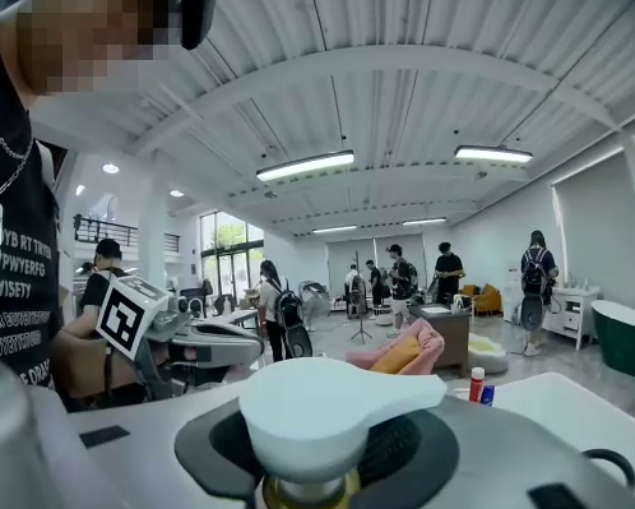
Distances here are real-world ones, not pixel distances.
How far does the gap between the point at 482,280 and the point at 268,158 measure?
202.99 inches

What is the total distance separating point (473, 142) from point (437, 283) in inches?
95.23

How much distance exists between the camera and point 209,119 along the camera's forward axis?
1.488 meters

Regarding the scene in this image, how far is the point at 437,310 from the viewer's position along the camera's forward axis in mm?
1833

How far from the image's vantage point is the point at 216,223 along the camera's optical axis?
4906 millimetres

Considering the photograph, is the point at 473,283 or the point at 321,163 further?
the point at 473,283

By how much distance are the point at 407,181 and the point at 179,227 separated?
5575mm

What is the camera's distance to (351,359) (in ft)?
4.323

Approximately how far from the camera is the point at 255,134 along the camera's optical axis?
1836 mm

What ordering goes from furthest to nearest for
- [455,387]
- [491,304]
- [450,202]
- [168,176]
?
[450,202], [491,304], [168,176], [455,387]

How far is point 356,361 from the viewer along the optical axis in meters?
1.278

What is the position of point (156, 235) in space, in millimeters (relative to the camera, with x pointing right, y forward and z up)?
(-1588, 1592, 232)

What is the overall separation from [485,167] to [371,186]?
186.6 cm

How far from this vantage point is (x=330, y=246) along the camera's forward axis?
5.080 metres

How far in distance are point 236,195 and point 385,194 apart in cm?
275.8

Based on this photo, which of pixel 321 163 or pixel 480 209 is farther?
pixel 480 209

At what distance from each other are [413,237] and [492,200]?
2113 mm

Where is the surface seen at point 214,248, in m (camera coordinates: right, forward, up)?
(-2.732, 4.808, 0.216)

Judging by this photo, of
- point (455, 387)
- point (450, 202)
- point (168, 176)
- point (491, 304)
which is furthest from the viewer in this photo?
point (450, 202)

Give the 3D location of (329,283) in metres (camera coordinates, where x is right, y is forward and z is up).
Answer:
(0.317, 4.975, -0.769)

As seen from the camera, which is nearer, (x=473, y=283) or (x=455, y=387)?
(x=455, y=387)

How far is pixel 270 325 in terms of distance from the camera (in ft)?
6.122

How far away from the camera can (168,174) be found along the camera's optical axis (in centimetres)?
181.6
